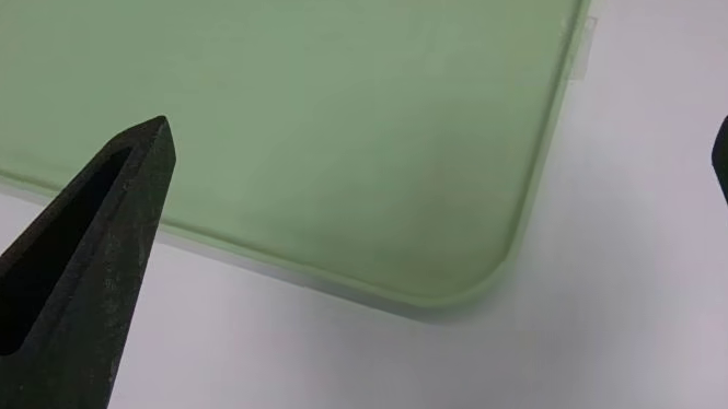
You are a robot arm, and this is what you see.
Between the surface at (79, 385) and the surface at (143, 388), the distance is 218 millimeters.
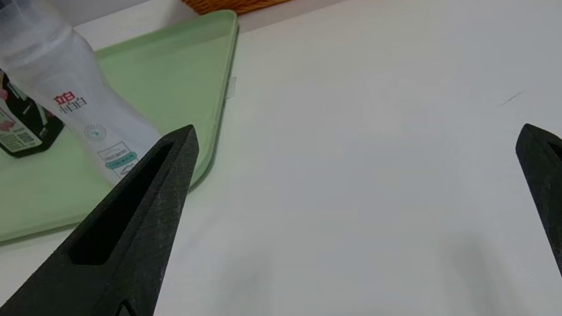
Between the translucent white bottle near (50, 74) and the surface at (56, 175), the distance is 160 millimeters.
